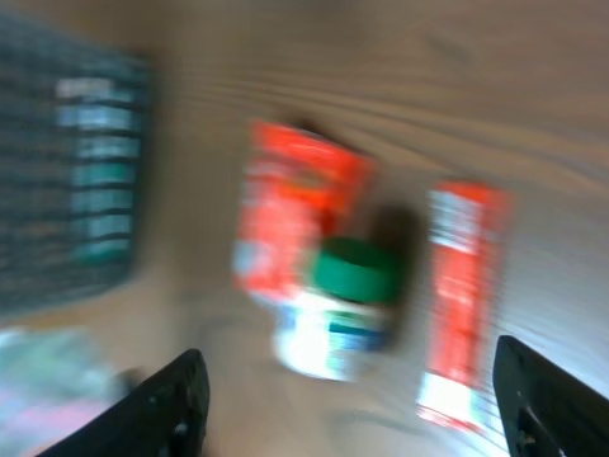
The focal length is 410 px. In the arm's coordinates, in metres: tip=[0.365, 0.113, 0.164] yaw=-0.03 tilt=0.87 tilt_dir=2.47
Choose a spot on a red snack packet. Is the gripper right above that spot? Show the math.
Red snack packet: pixel (468, 203)
Where the gripper would land: (565, 303)
Error right in the picture ≈ -0.054 m
Error up in the picture ≈ 0.058 m
Picture right, in the arm's axes = (cos(yaw), sin(yaw)) = (cos(-0.03), sin(-0.03)) = (1.000, -0.030)
Picture up, in the arm's axes = (-sin(yaw), cos(yaw)) = (0.030, 1.000)
Move = error right × picture right + error up × picture up = -0.054 × (1.000, -0.030) + 0.058 × (0.030, 1.000) = (-0.052, 0.060) m
Target = tip + move = (0.365, 0.113) + (-0.052, 0.060) = (0.313, 0.173) m
Distance to move = √((-0.052)² + 0.060²) = 0.079 m
Lined up (within 0.02 m)? 0.079 ≥ 0.02, so no
